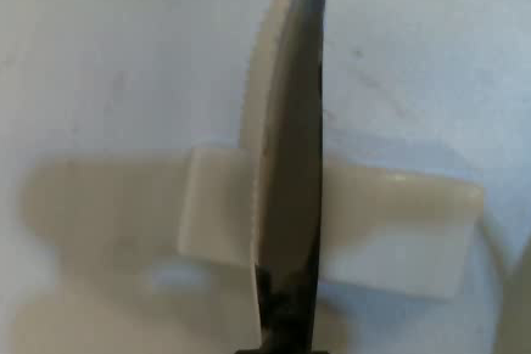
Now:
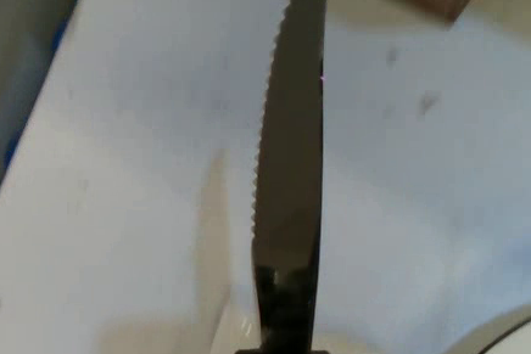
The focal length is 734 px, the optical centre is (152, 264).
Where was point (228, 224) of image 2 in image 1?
[176, 25]
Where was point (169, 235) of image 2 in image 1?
[78, 62]
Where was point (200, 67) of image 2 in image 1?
out of view
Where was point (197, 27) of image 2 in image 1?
out of view
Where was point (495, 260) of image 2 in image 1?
out of view
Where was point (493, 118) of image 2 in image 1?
out of view
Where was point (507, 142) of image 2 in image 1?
out of view
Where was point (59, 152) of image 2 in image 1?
out of view
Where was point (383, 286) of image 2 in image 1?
[458, 89]
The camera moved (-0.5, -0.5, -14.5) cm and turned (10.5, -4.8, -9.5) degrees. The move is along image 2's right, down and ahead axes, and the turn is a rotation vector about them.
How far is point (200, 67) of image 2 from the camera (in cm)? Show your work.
In image 1: out of view, so can't triangulate
Depth by eye ≈ 36.7 cm
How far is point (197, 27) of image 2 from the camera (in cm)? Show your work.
In image 1: out of view, so can't triangulate
Depth by eye ≈ 36.9 cm
